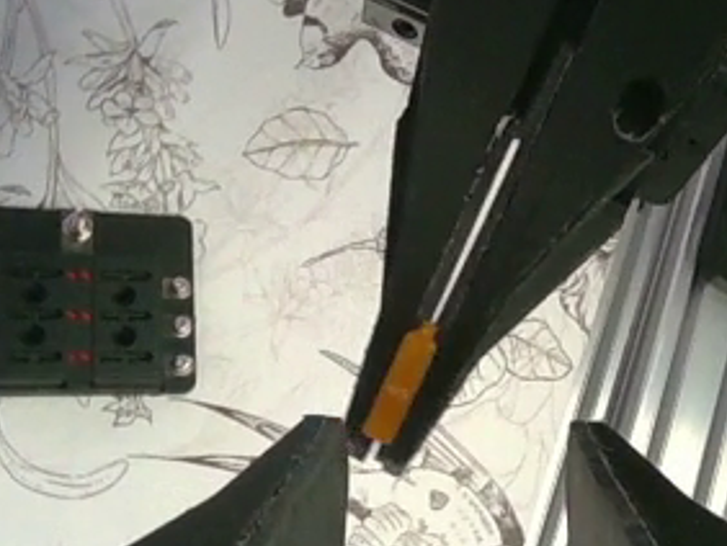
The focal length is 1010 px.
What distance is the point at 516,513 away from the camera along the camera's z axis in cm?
41.8

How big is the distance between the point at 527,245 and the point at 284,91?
0.295 m

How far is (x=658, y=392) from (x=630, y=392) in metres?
0.015

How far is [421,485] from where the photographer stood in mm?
409

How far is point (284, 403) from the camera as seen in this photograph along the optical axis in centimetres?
40.2

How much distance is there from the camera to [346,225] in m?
0.435

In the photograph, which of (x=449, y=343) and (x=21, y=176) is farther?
(x=21, y=176)

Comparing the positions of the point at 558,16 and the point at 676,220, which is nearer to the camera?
the point at 558,16

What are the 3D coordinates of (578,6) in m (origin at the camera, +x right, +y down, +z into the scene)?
(0.033, -0.040, 0.152)

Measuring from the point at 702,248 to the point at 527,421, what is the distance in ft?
0.434

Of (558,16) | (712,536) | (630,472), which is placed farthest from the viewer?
(558,16)

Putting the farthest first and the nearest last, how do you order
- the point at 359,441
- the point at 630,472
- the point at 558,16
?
the point at 359,441
the point at 558,16
the point at 630,472

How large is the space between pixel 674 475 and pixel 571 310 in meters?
0.089

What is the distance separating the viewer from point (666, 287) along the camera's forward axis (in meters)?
0.475

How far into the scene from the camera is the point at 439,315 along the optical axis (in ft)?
0.567

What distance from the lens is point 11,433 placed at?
0.368 m

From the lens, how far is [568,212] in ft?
0.533

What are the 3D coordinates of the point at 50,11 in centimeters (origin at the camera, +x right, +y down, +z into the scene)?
(-12.4, -10.4, 42.2)

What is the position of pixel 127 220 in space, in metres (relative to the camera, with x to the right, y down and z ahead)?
(-0.090, -0.020, 0.401)

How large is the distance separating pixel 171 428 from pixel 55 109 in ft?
0.438

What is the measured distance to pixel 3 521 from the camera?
35.9 cm

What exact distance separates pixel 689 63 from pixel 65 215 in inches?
11.57
